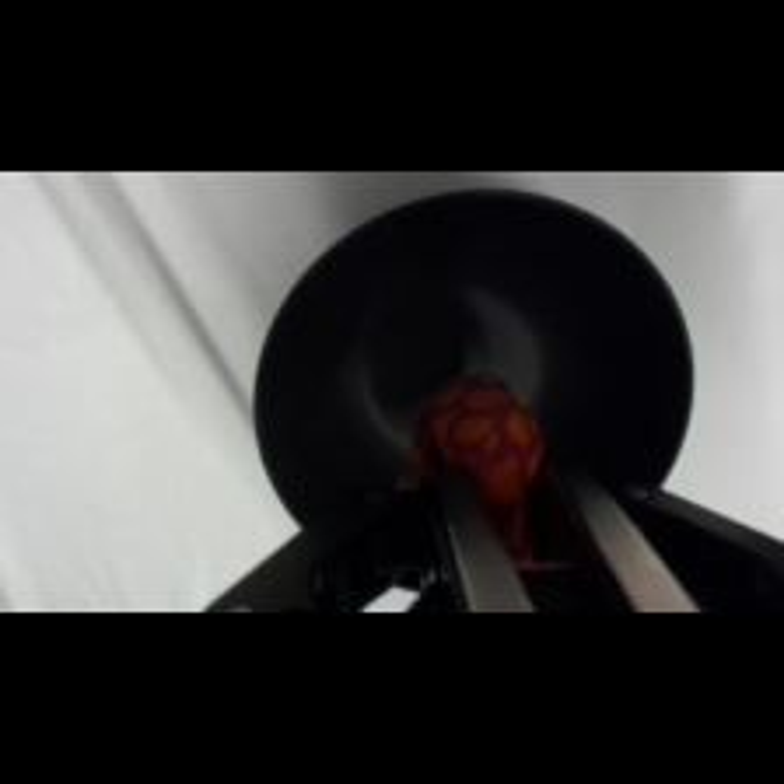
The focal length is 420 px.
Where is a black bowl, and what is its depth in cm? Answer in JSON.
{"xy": [540, 295], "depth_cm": 20.4}
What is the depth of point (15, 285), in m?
0.209
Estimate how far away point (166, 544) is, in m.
0.261
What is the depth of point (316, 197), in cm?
19.8
